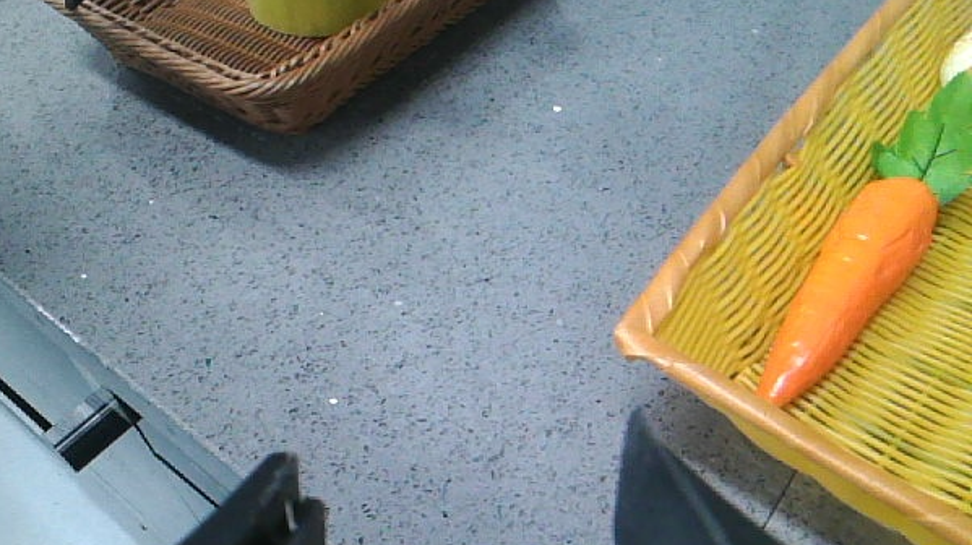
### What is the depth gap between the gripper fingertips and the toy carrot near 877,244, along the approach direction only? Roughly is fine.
24cm forward.

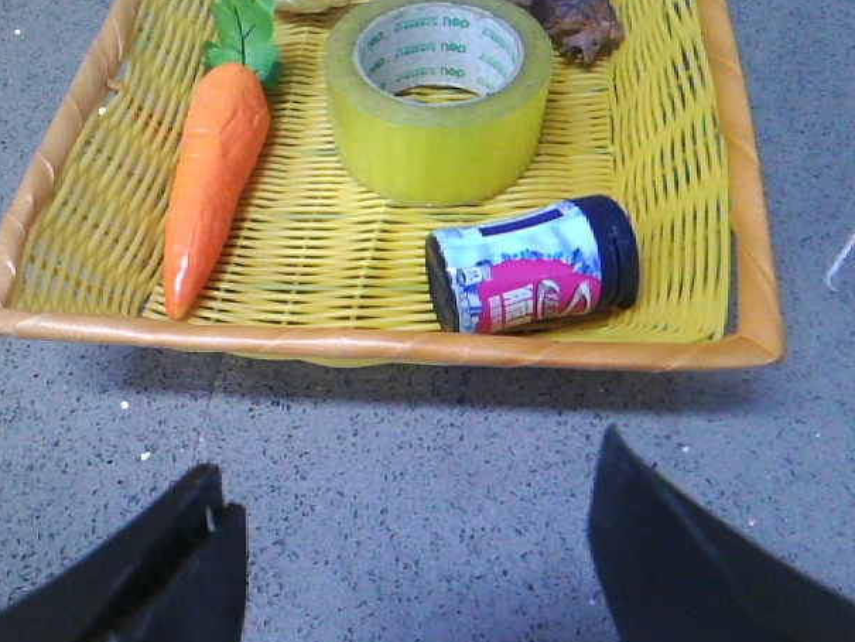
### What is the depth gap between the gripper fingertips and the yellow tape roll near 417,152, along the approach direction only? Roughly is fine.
23cm forward.

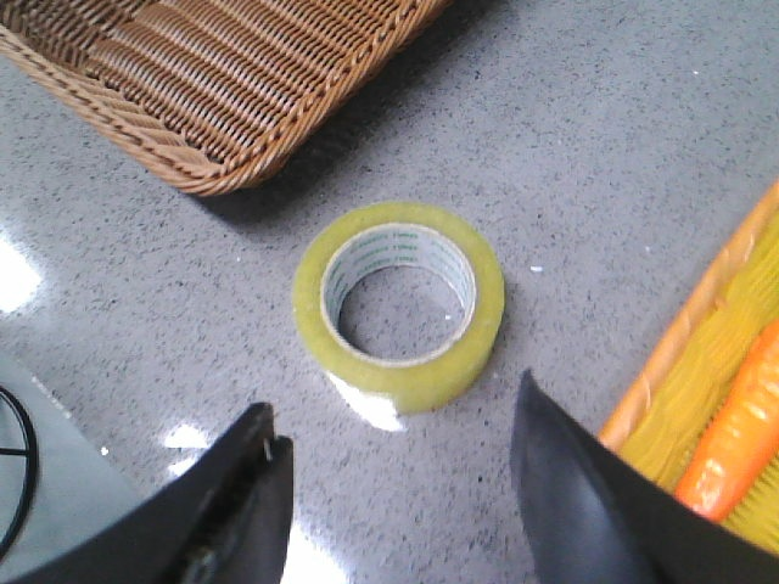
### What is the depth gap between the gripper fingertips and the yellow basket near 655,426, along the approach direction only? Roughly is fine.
13cm forward.

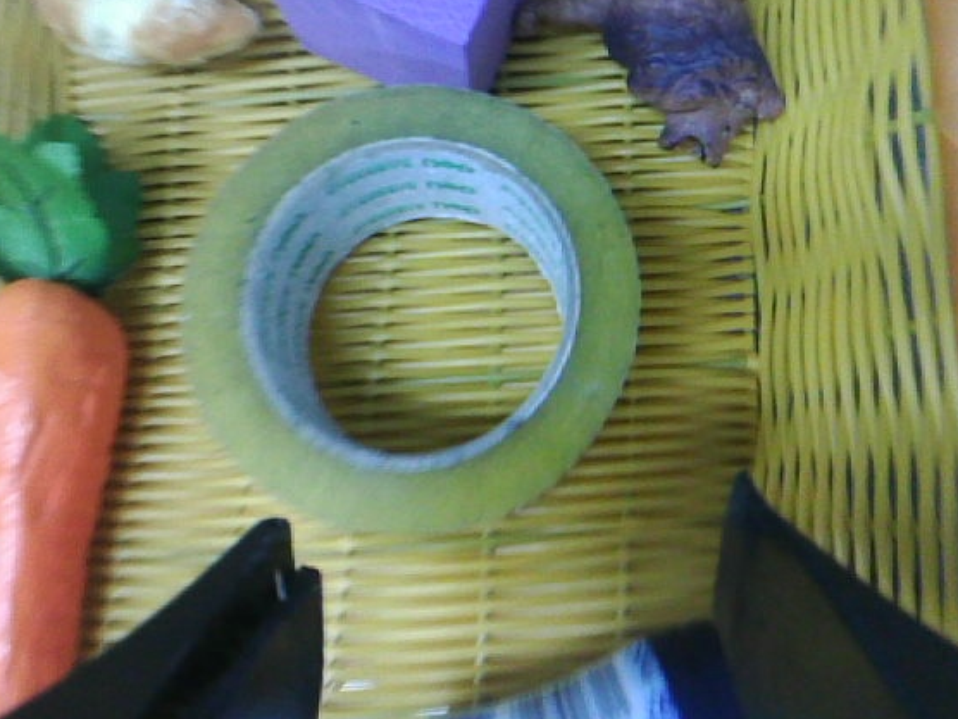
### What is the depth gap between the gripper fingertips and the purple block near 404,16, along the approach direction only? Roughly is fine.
13cm forward.

